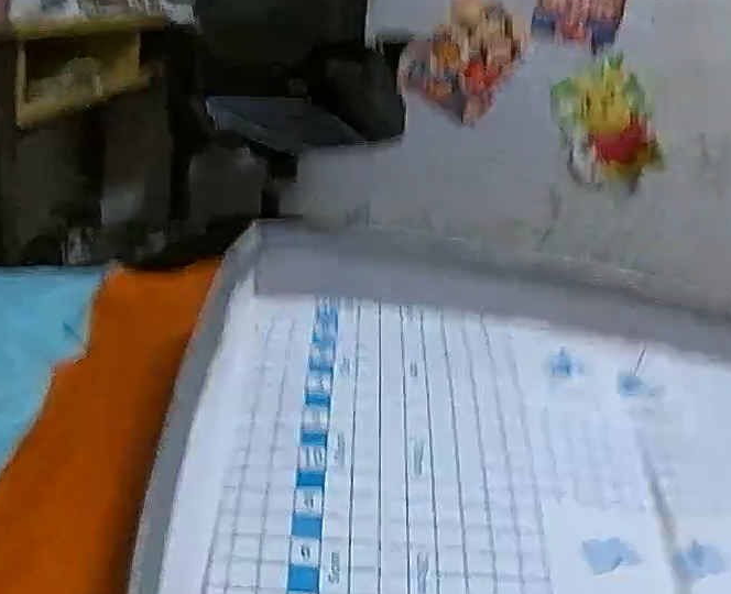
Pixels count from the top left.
(1) How far from the camera would you say the spot at (407, 297) is in centimeters? Number only.
Solution: 33
(2) Please tell me the depth of the spot at (709, 391) as seen from the camera. Answer in centimeters. Number only.
Solution: 31
(3) I need the actual distance from the spot at (625, 209) to the spot at (242, 36), not the on-screen one. Answer in centimeters. Number only.
Solution: 128
